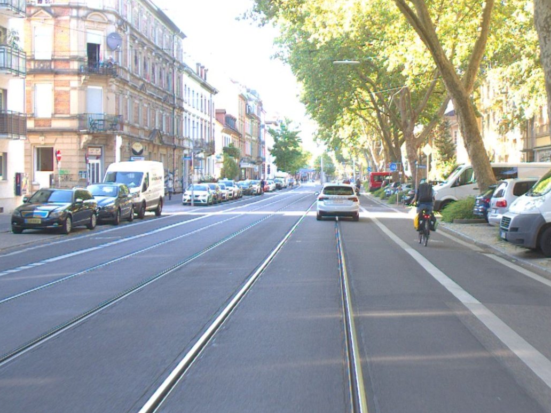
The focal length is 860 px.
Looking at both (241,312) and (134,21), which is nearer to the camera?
(241,312)

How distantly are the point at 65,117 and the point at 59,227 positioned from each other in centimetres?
3087

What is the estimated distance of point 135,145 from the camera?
2511 inches

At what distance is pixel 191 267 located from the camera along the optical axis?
1593 centimetres

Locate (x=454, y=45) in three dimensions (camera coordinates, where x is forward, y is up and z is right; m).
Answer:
(37.62, 6.85, 7.96)

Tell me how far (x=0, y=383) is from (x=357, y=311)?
15.1 ft

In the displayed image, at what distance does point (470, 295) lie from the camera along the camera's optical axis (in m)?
11.7

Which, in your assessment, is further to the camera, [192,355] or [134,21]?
[134,21]

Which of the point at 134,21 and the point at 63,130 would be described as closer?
the point at 63,130

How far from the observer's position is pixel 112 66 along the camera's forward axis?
58658mm

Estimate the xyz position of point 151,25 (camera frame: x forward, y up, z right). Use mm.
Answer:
(72422, 14311, -10263)

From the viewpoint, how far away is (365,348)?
26.3ft

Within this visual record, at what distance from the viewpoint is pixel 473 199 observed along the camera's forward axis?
108 feet

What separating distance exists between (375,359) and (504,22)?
39366mm

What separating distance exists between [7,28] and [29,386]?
36723mm

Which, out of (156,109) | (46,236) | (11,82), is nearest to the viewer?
(46,236)

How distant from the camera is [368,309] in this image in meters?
10.4

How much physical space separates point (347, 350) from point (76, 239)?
20.0 metres

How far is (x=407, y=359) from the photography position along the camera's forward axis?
745cm

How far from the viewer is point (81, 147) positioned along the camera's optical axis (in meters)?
57.9

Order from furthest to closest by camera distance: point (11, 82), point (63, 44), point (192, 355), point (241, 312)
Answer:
point (63, 44) → point (11, 82) → point (241, 312) → point (192, 355)

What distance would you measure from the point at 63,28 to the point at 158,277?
46642 millimetres

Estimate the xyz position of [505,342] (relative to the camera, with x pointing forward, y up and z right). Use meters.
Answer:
(8.23, -1.26, 2.22)
